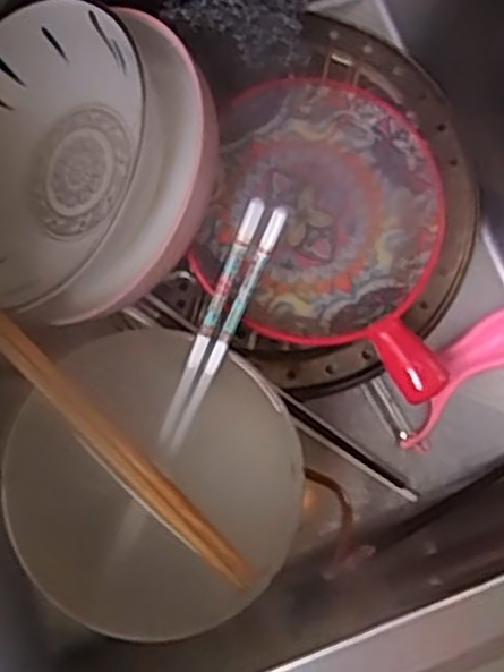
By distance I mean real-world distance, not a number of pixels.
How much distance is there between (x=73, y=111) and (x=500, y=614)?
35.4 centimetres

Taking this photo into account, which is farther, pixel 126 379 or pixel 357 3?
pixel 357 3

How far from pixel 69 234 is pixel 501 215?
0.909 feet

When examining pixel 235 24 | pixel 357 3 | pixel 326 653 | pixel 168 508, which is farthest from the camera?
pixel 357 3

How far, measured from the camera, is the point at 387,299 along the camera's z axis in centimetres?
50.2

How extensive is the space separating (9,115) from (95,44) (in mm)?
80

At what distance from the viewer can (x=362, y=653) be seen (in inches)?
12.94

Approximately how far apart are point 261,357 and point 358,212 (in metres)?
0.108

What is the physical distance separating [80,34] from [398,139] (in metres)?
0.196

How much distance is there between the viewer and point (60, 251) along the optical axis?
48.7 cm

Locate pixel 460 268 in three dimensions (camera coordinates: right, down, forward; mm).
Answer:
(133, -44, 548)

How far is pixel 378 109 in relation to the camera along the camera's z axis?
0.490 meters

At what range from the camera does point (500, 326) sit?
53.4cm

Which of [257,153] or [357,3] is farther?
[357,3]

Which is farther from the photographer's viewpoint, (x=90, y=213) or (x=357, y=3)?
(x=357, y=3)

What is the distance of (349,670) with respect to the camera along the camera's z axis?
1.067 feet

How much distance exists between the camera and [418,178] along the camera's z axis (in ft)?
1.667

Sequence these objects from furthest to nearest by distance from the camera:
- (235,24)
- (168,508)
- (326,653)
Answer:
1. (235,24)
2. (168,508)
3. (326,653)

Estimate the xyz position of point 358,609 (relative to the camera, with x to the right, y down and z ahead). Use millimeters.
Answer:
(53, 136, 447)

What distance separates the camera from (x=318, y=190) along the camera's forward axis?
0.519 metres

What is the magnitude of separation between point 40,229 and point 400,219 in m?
0.219

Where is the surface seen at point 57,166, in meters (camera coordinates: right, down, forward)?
(-0.119, -0.103, 0.503)

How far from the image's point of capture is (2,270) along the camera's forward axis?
1.619 feet
